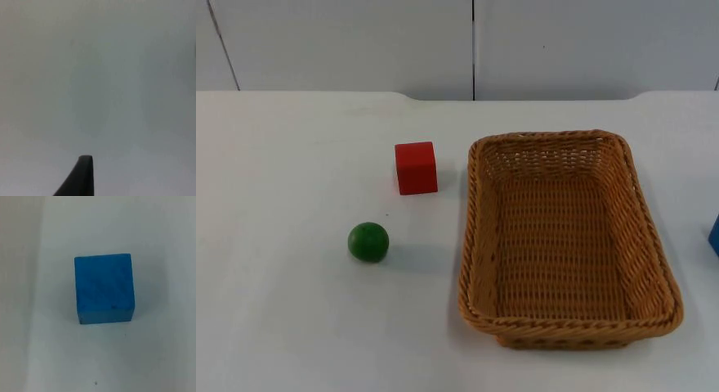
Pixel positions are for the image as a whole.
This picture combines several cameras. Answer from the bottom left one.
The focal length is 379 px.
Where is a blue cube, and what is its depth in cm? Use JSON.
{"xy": [103, 288], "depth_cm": 32.1}
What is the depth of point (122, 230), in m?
0.39
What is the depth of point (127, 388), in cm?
35.3
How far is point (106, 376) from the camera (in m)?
0.36
